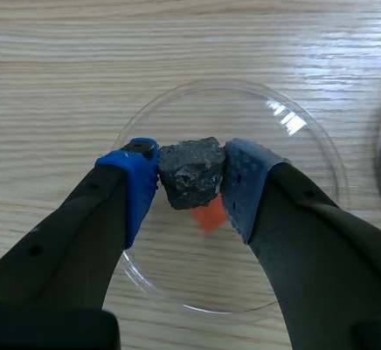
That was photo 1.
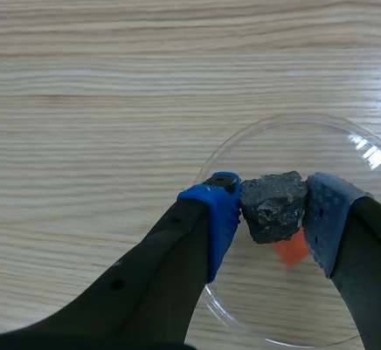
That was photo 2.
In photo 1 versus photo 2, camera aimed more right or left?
right
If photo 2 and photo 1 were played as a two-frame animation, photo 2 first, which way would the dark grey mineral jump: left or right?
left
